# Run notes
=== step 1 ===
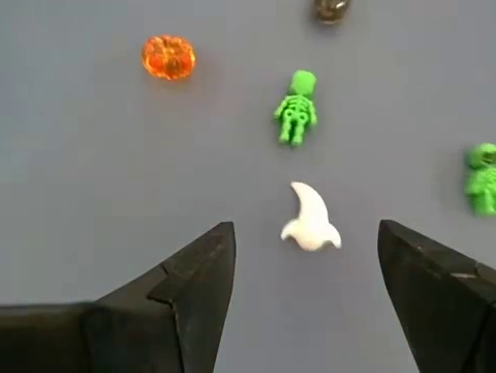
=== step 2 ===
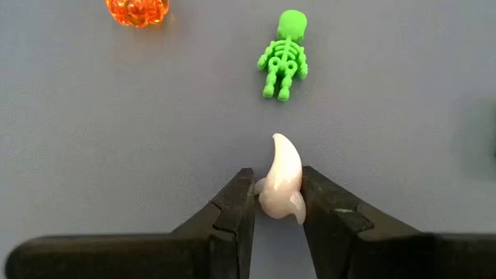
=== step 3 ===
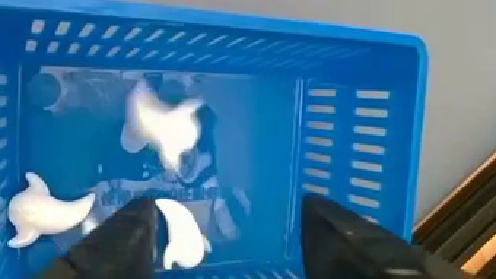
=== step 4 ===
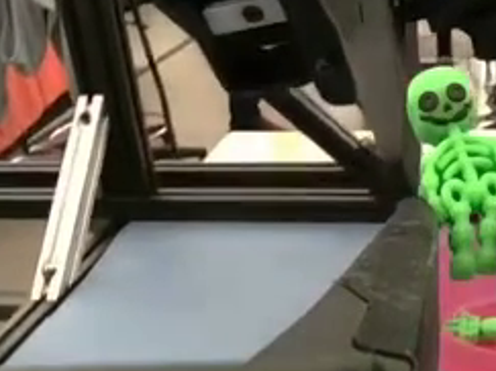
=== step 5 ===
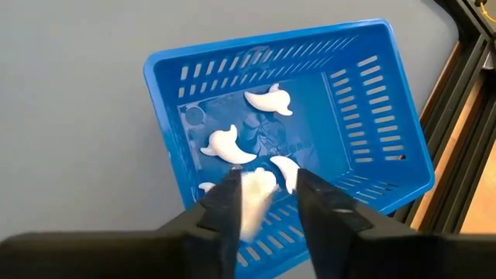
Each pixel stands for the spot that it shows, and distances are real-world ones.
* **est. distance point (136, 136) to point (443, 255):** 16 cm
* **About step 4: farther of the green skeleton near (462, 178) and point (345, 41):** Point (345, 41)
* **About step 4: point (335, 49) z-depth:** 18 cm
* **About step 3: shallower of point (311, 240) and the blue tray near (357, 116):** Point (311, 240)
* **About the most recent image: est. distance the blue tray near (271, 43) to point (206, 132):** 7 cm
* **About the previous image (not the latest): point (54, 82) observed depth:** 318 cm
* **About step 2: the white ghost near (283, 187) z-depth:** 10 cm
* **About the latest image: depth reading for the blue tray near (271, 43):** 13 cm
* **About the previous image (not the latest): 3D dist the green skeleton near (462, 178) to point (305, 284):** 36 cm
